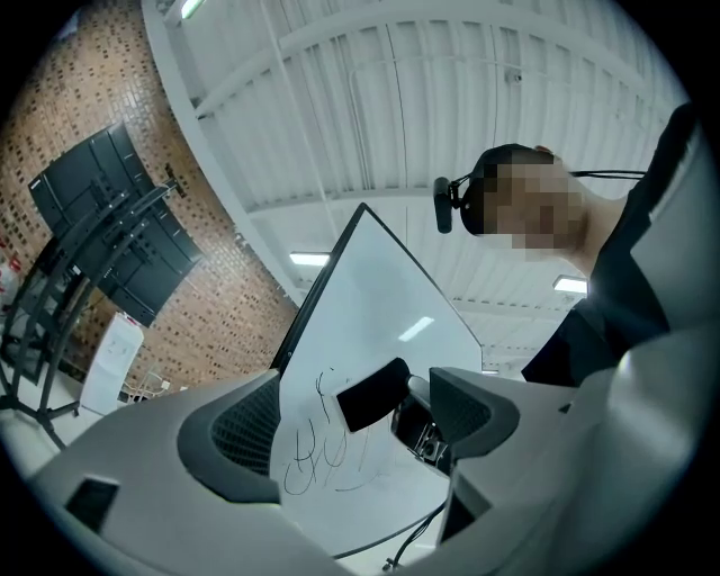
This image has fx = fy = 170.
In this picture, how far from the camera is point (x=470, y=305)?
2.41 m
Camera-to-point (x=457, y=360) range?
0.64 m
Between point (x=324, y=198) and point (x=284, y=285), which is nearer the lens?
Point (x=324, y=198)
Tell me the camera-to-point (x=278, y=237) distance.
2.39 m
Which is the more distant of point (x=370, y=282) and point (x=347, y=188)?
Point (x=347, y=188)
